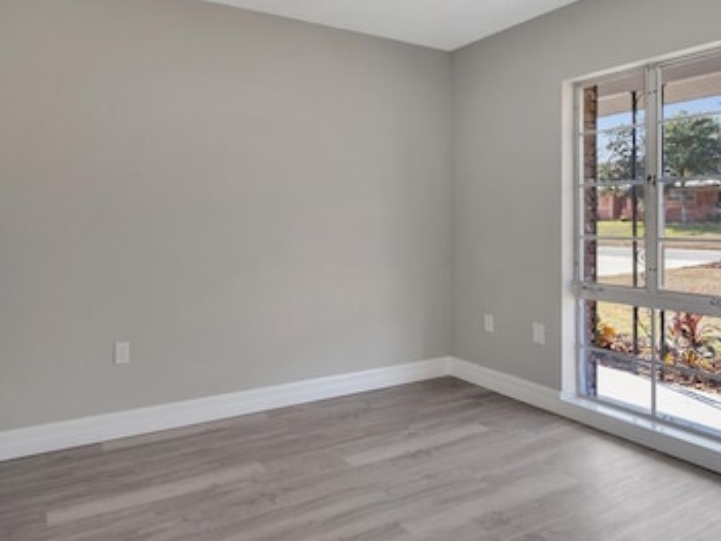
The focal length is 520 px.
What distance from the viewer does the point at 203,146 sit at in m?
3.20

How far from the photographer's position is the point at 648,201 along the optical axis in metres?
3.23

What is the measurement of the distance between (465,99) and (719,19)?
1.82m

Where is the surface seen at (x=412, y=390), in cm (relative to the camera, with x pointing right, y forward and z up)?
(37, 410, -87)

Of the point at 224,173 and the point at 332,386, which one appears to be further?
the point at 332,386

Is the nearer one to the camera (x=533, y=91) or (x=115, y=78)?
(x=115, y=78)

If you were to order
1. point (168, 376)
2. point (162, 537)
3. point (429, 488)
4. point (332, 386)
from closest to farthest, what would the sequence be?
point (162, 537)
point (429, 488)
point (168, 376)
point (332, 386)

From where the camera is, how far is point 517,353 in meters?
3.96

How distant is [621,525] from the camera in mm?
2435

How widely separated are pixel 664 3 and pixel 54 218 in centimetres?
363

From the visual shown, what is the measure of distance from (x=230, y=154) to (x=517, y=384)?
2.60 m

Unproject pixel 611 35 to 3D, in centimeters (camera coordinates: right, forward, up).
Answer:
(153, 317, 146)

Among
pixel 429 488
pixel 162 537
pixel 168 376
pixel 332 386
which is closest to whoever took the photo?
pixel 162 537

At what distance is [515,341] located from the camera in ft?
13.0

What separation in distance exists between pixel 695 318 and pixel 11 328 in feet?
12.4

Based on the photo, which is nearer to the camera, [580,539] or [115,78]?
[580,539]

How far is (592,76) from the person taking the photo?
337 cm

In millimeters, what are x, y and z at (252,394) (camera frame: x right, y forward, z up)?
(-733, 3536, -801)

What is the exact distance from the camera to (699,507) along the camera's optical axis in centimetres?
261

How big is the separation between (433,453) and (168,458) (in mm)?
1440

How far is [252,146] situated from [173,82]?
64 centimetres

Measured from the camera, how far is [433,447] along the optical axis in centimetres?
312

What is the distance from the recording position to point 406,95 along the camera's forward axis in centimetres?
409
